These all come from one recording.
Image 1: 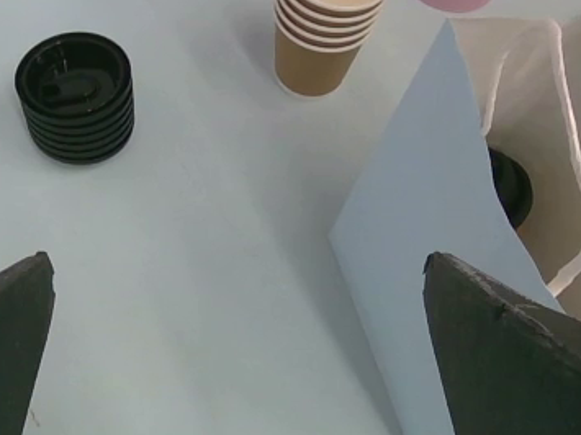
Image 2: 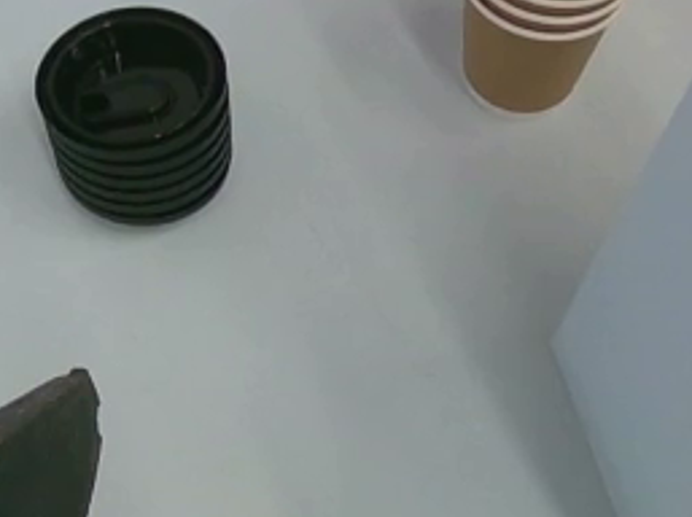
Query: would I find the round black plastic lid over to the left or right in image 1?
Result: left
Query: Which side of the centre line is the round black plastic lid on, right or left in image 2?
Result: left
